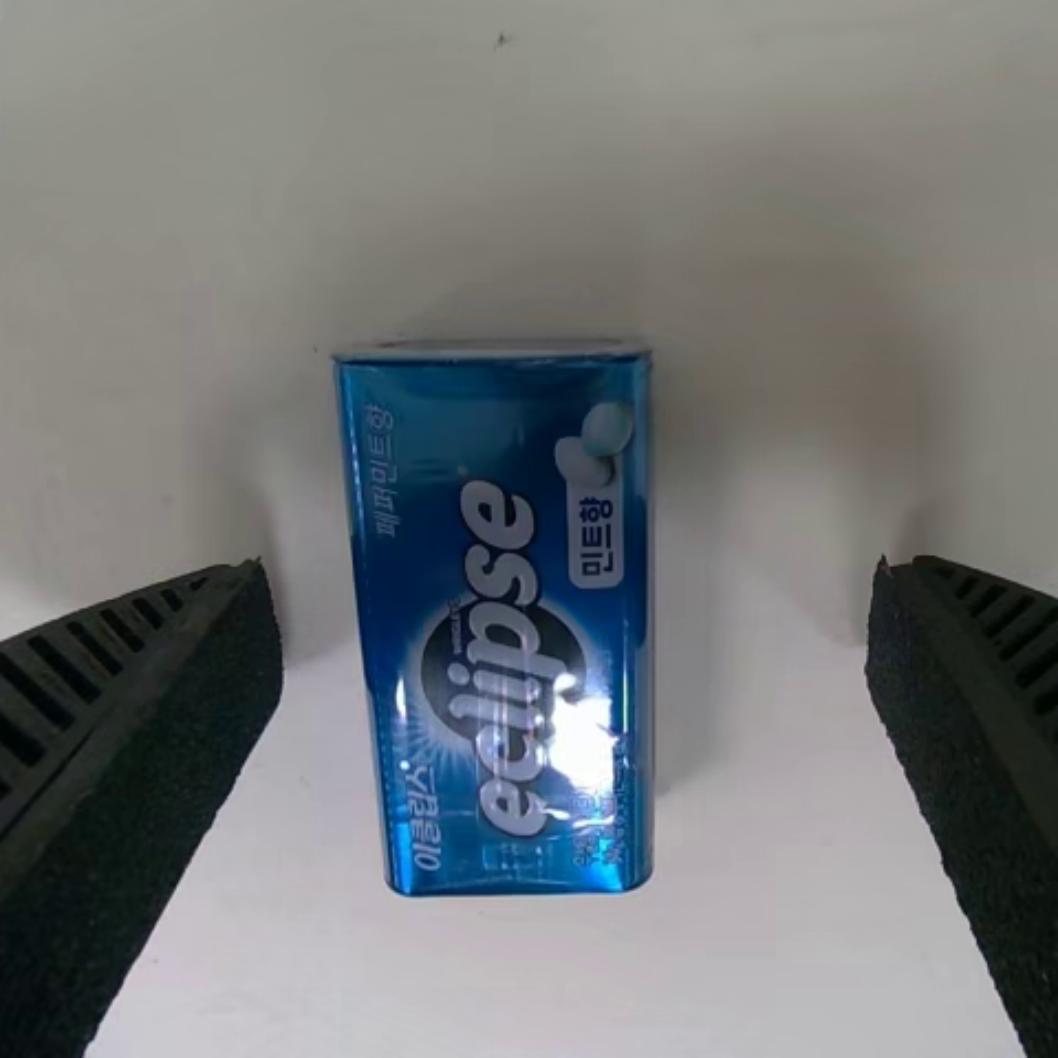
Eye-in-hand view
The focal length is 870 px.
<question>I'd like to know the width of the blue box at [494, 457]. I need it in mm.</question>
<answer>36mm</answer>
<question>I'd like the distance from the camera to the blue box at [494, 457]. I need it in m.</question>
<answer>0.103m</answer>
